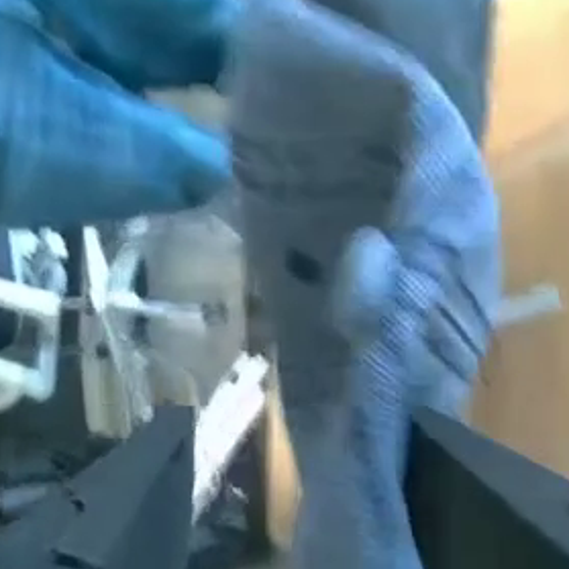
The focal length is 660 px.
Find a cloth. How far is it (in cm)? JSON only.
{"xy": [361, 39], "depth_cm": 10.7}
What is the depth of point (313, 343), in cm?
12.5
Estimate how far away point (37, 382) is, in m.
1.553
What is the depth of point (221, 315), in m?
1.802
